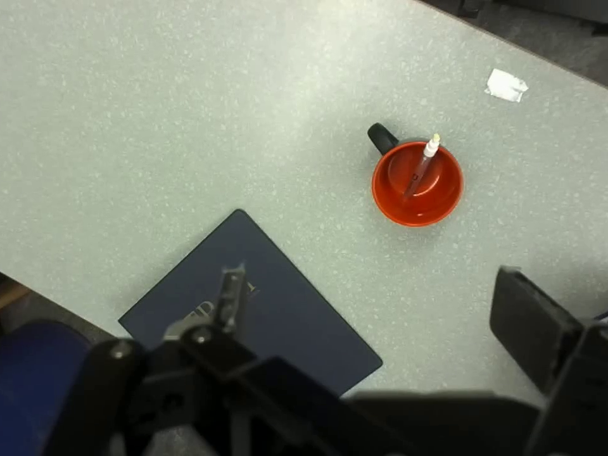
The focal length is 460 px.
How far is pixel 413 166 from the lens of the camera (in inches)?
21.63

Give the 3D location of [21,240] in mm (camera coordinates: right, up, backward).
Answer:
(-453, -20, -723)

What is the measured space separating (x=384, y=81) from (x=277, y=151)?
6.09 inches

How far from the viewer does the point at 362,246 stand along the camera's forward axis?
606mm

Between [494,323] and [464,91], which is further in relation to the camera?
[464,91]

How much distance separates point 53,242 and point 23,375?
83.8 cm

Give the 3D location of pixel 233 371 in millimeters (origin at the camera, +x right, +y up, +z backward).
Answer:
(-15, -30, -96)

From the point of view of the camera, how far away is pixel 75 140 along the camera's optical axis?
648 millimetres

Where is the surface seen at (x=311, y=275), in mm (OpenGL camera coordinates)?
(9, -64, -635)

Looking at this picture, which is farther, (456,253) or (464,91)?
(456,253)

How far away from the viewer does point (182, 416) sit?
0.375 feet

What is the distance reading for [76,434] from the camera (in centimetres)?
8.2

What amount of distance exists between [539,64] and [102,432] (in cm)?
54.4

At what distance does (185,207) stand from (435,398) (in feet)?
1.913

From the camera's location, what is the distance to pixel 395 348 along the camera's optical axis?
0.643m

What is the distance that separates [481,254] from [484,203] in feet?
0.209

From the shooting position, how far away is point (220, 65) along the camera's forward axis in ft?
1.880

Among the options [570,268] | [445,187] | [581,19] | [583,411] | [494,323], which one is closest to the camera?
[583,411]

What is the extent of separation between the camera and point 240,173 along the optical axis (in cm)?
61.2

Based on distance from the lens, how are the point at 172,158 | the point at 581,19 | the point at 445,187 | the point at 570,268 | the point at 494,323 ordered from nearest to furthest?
the point at 494,323 < the point at 445,187 < the point at 570,268 < the point at 172,158 < the point at 581,19

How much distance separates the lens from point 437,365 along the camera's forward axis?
637 millimetres

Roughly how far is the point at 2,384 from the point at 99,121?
1.017 m

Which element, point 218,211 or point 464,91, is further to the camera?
point 218,211
